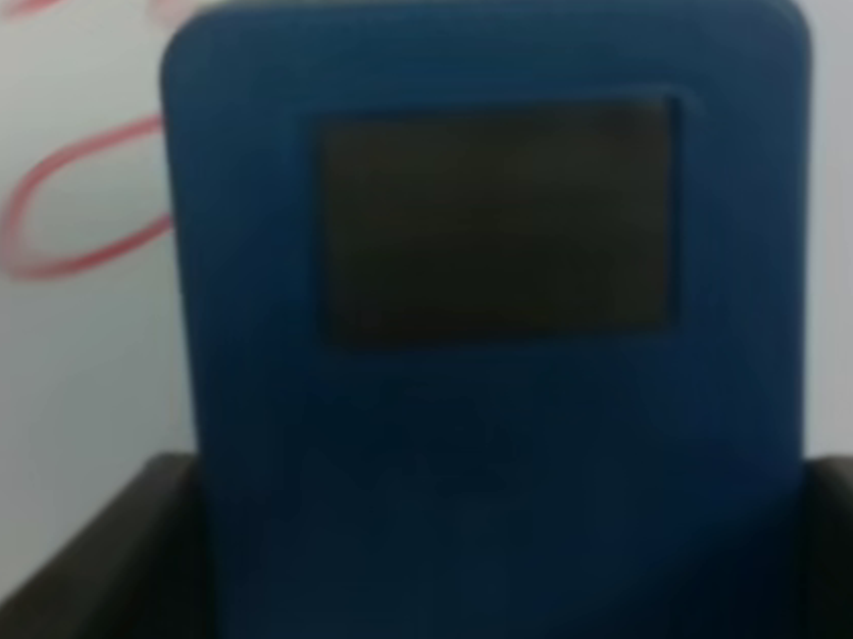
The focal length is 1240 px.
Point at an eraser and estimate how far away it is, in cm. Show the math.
Pixel: (494, 386)
Endpoints: (192, 366), (803, 366)
Span in pixels = 803 - 192 = 611 px
Physical span ≈ 5.0 cm
Depth = focal length · physical span / span in pixels = 1240 · 5.0 / 611 = 10.1 cm
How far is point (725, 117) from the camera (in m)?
0.098
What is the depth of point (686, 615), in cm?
10.5
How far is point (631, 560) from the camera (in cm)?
10.4
